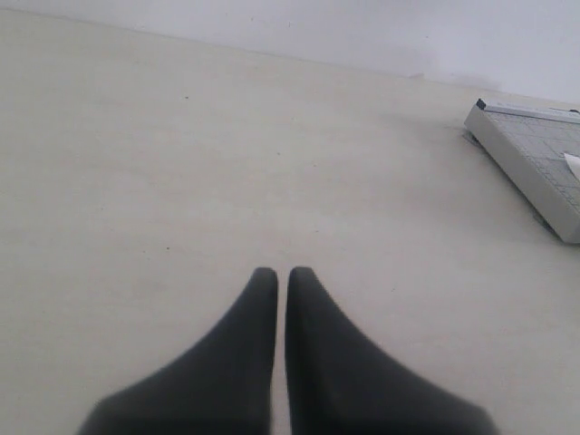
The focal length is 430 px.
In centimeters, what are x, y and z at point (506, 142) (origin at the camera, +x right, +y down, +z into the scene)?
(26.4, -6.6, 52.3)

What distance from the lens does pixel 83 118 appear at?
17.02 inches

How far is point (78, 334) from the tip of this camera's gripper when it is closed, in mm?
200

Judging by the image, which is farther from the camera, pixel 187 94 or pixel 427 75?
pixel 427 75

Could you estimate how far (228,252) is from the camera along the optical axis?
1.121ft

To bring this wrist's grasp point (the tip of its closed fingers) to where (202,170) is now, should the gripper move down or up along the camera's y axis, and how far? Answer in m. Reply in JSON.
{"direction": "up", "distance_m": 0.054}

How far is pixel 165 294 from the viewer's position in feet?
0.989

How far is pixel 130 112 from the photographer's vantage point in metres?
0.458

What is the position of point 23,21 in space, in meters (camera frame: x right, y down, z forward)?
(-0.330, -0.224, 0.558)

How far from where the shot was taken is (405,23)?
644 millimetres

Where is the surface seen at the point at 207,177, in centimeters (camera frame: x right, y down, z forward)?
(-7.1, -1.9, 40.5)

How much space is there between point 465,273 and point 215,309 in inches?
8.68

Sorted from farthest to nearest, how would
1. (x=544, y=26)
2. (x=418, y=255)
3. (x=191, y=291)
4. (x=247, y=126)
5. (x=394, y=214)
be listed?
(x=544, y=26), (x=247, y=126), (x=394, y=214), (x=418, y=255), (x=191, y=291)

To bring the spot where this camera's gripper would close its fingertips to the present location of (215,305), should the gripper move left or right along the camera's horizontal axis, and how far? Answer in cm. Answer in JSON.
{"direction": "left", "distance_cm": 4.7}

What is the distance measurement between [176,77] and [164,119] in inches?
3.79

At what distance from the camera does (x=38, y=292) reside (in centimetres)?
28.4

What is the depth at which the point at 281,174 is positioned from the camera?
0.432 m

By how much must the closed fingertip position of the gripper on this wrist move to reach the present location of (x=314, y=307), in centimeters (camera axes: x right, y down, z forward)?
(0.7, -0.5, -2.9)

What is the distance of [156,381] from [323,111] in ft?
1.678

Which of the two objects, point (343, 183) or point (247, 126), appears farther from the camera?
point (247, 126)

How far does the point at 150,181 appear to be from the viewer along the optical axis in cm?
38.4

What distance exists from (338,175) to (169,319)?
235 millimetres

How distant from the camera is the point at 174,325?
28.6cm

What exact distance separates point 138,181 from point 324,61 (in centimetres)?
39.5

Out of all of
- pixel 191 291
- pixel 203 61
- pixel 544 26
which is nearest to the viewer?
pixel 191 291

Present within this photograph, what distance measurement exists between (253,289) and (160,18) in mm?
588

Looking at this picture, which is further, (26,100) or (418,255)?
(26,100)
